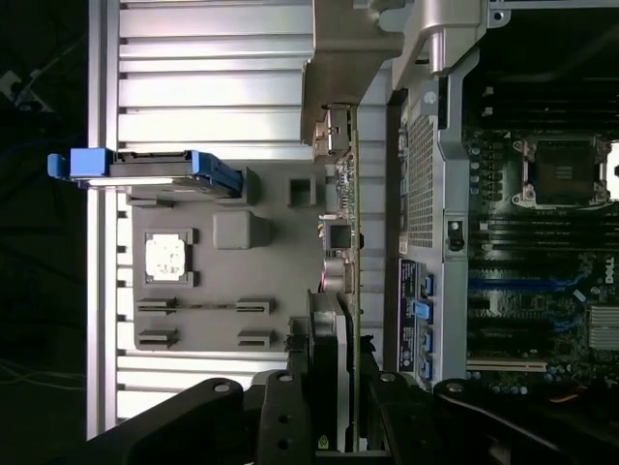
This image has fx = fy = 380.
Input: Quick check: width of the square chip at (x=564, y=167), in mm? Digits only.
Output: 60
